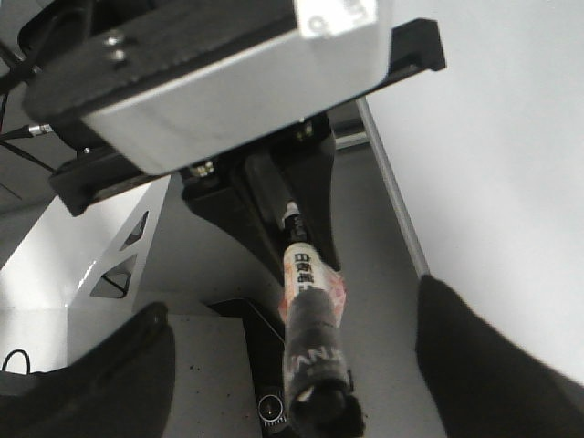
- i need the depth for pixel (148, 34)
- 9.3 cm or so.
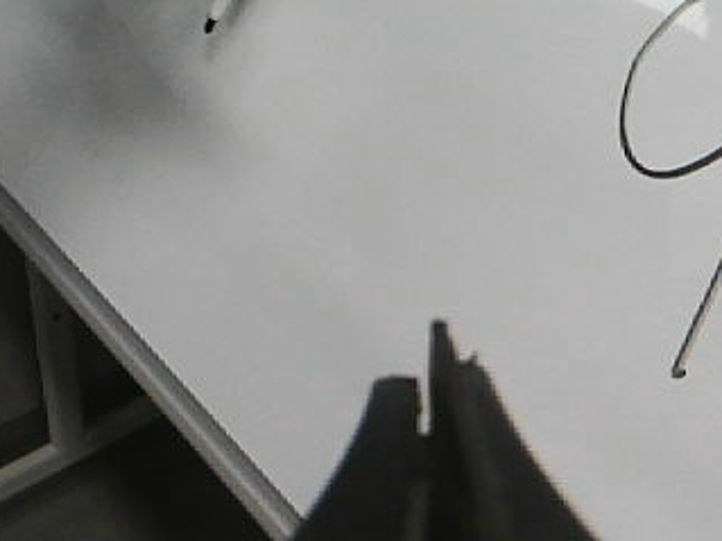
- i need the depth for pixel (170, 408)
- 57.6 cm or so.
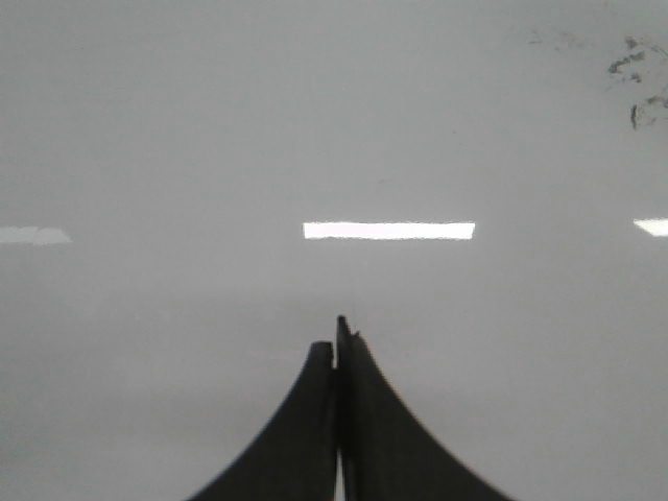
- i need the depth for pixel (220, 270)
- 32.4 cm or so.
